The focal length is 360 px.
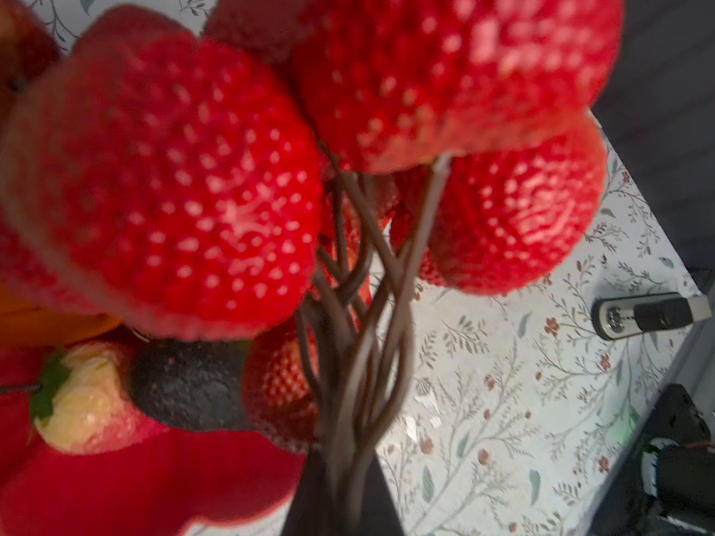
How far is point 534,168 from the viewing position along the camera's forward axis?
0.207 ft

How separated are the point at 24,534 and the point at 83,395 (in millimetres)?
57

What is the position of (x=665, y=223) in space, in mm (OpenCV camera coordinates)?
(451, -63, 557)

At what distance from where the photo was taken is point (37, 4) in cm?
23.6

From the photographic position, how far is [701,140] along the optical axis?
47.9 centimetres

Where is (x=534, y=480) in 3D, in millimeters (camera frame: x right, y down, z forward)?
(155, 174, 339)

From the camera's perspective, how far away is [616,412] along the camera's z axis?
39.7cm

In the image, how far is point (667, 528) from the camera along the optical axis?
38.4cm

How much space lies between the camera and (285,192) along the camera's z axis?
54 mm

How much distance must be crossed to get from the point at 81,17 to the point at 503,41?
13.18 inches

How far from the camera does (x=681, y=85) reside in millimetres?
464

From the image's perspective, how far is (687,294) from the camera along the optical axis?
19.14 inches

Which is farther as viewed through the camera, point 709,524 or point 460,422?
point 709,524

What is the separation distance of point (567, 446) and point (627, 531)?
0.284 ft

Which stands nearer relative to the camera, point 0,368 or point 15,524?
point 15,524

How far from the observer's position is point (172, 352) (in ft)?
0.587

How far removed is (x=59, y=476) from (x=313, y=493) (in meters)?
0.189

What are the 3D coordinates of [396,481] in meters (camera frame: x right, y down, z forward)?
(0.029, 0.151, 0.287)

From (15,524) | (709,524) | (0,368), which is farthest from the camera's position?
(709,524)

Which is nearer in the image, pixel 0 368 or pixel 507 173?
pixel 507 173

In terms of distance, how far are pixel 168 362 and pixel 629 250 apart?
0.509 meters

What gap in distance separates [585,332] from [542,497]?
159 mm

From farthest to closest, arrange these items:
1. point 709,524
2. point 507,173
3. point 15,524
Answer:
point 709,524, point 15,524, point 507,173
